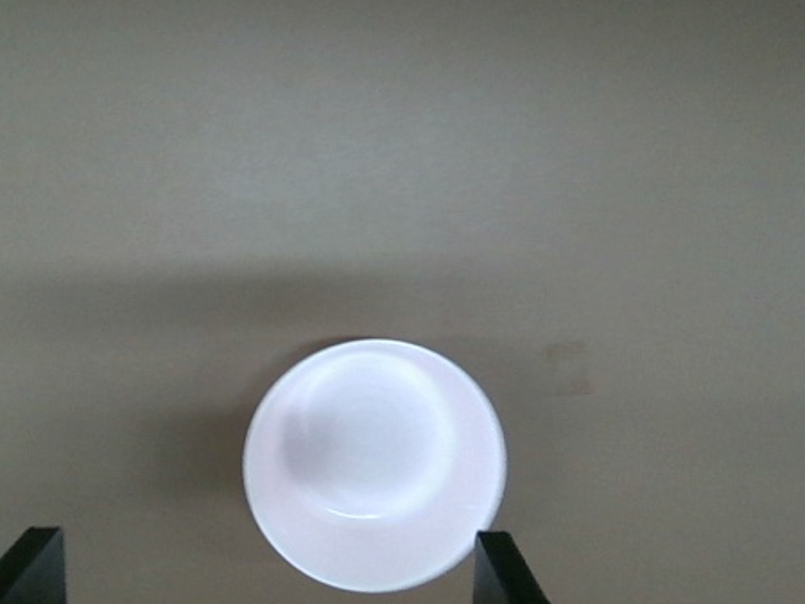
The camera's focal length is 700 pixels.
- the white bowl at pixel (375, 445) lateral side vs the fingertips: right
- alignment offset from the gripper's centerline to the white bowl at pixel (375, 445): right: 0.041 m, then down: 0.038 m
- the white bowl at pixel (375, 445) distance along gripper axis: 0.190 m
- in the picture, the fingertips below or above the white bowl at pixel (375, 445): below
